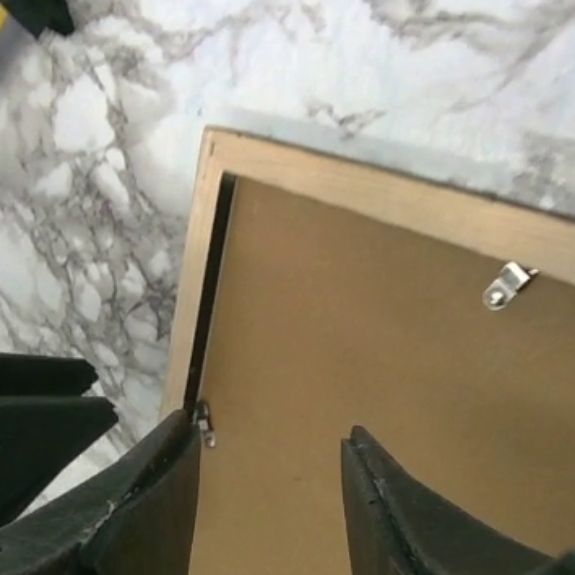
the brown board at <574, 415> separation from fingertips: 9.2 centimetres
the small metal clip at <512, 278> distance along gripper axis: 5.6 centimetres
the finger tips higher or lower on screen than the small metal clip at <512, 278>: lower
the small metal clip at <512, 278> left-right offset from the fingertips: 7.1 centimetres right
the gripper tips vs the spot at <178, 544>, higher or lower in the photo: higher
